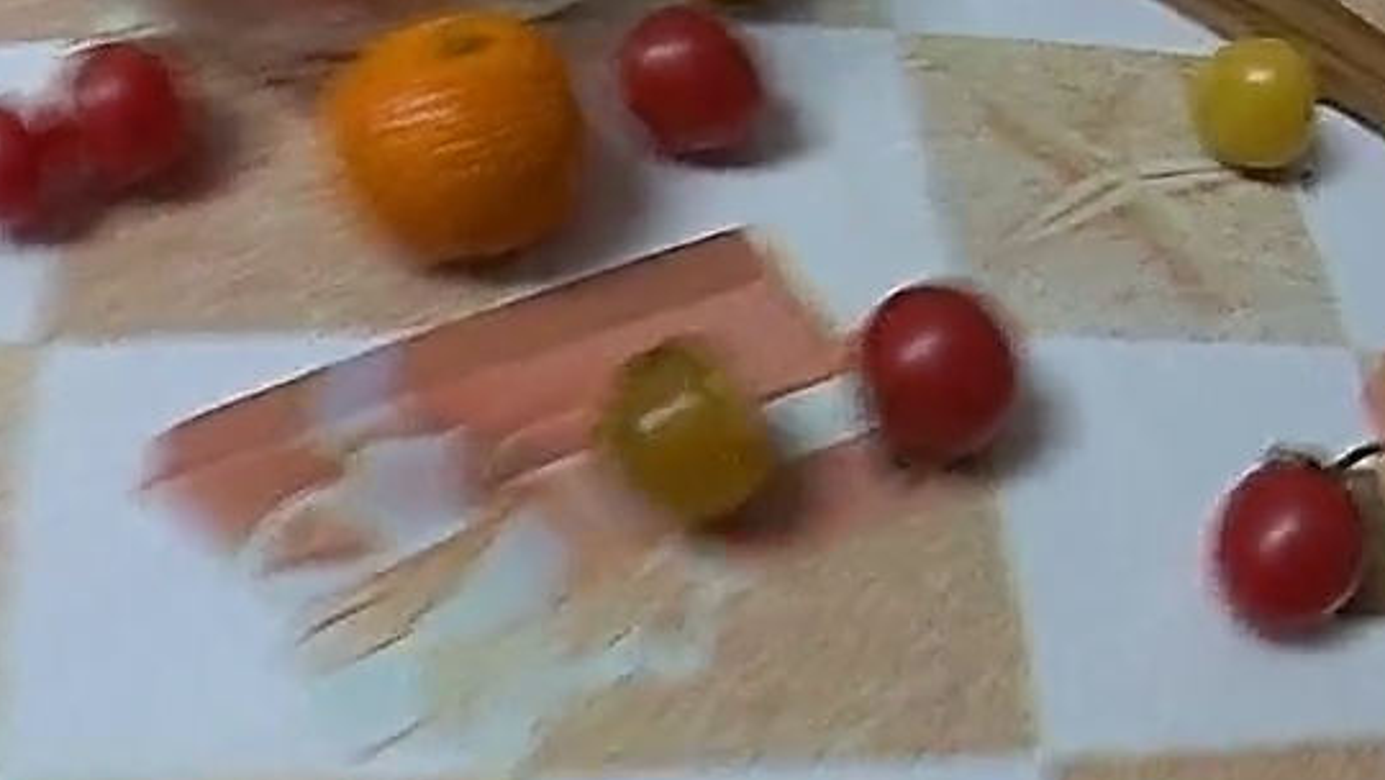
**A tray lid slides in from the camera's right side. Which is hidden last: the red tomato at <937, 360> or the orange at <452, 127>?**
the orange

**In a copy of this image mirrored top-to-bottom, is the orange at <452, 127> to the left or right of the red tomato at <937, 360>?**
left

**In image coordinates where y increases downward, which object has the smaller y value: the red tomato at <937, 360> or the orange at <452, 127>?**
the orange

